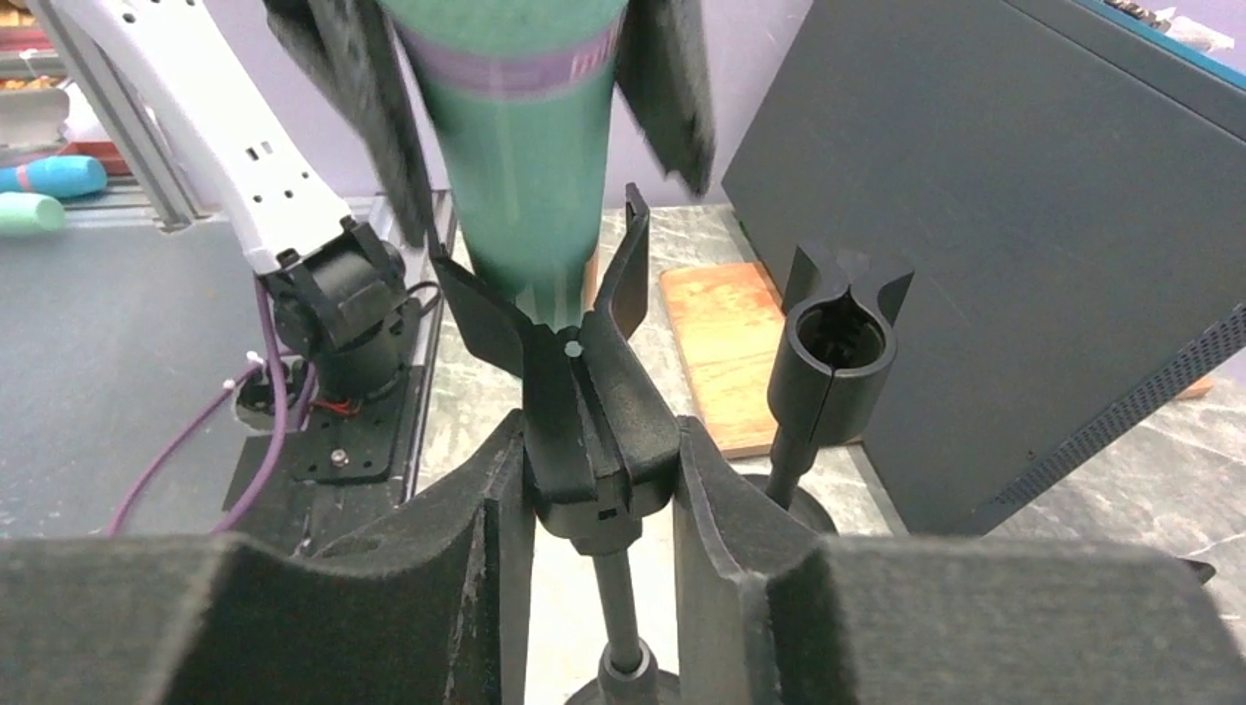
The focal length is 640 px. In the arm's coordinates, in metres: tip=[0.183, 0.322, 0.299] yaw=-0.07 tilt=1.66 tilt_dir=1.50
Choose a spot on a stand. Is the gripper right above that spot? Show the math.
Stand: at (579, 397)
Spot straight below the gripper: (610, 429)
Gap right in the image ≈ -0.007 m
Gap up in the image ≈ -0.004 m
Image right, in the arm's axes = (cos(yaw), sin(yaw)) = (cos(-0.07), sin(-0.07)) = (0.998, -0.070)
Image up, in the arm's axes = (-sin(yaw), cos(yaw)) = (0.070, 0.998)
Move = gap right · image right + gap up · image up = -0.007 · (0.998, -0.070) + (-0.004) · (0.070, 0.998) = (-0.007, -0.004) m
Target = tip + move = (0.183, 0.322) + (-0.007, -0.004) = (0.176, 0.318) m
Length of the move = √((-0.007)² + (-0.004)²) = 0.008 m
Lined up (within 0.02 m)? 0.008 < 0.02, so yes
